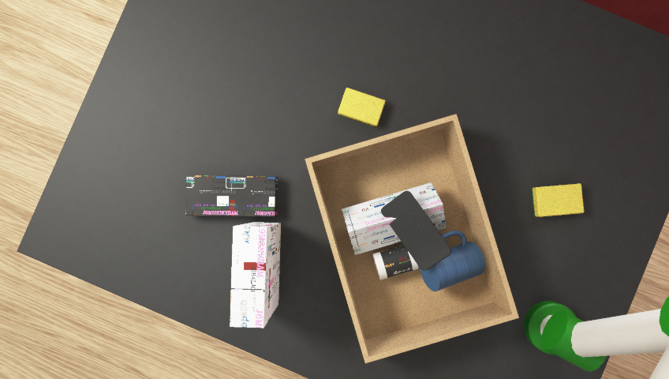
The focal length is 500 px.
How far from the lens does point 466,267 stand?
97.6cm

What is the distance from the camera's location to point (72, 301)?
1.851 m

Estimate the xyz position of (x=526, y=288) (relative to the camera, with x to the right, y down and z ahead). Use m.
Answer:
(0.405, 0.209, 1.060)

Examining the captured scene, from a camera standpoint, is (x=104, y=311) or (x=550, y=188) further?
(x=104, y=311)

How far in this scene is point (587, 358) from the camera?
2.955ft

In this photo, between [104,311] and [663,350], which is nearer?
[663,350]

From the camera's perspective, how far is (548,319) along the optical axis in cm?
100.8

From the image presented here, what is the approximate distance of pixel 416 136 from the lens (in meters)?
1.070

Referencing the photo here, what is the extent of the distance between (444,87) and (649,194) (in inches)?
19.24

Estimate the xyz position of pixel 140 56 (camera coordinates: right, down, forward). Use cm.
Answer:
(-41.8, -28.7, 108.6)

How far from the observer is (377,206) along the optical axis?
1.004 m

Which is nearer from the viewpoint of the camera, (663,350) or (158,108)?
(663,350)

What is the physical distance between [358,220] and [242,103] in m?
0.360

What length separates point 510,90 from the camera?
1.074 meters

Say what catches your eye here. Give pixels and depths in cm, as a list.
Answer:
- box [378,227]: 97.5 cm
- mug [455,264]: 96.9 cm
- sponge [361,107]: 105.0 cm

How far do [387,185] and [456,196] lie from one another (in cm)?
14.7

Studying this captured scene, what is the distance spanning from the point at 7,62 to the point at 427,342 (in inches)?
72.82

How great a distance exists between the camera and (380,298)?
3.478ft
